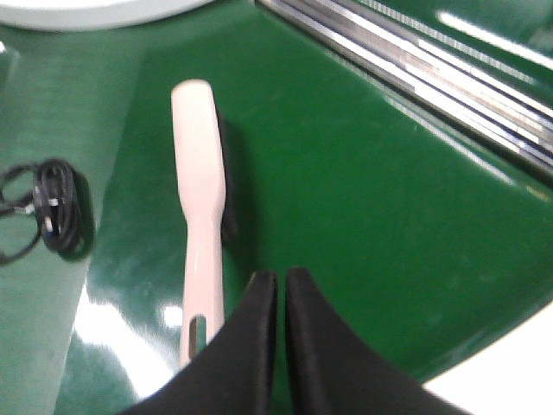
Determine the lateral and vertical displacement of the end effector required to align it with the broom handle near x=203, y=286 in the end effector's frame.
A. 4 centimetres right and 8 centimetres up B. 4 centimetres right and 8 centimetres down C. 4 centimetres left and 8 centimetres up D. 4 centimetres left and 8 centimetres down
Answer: D. 4 centimetres left and 8 centimetres down
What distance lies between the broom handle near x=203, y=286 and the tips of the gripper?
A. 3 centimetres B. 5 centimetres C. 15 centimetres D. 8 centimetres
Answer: C. 15 centimetres
